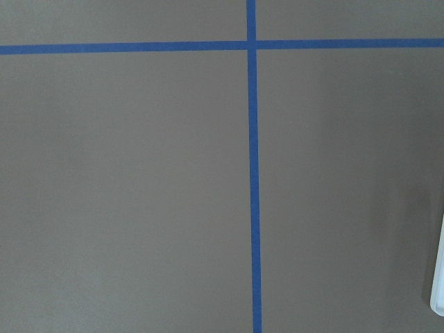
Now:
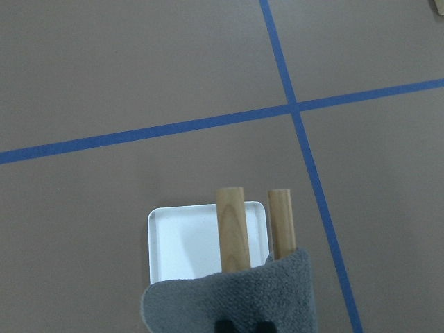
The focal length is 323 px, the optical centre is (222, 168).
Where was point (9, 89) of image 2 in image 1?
out of view
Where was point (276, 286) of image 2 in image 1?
out of view
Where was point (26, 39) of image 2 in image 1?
out of view
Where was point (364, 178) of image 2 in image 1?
out of view
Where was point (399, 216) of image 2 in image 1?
out of view
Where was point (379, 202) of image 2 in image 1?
out of view
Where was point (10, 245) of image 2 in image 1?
[364, 107]
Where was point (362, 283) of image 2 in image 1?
out of view
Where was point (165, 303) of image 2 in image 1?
out of view
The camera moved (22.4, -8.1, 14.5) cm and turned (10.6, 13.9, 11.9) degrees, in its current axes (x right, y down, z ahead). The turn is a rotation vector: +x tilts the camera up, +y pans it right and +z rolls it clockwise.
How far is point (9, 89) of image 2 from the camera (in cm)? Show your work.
Same point in image 1: out of view, so can't triangulate
Depth ~ 27.4 cm
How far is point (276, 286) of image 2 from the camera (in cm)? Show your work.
Same point in image 1: out of view, so can't triangulate
Depth ~ 14.8 cm
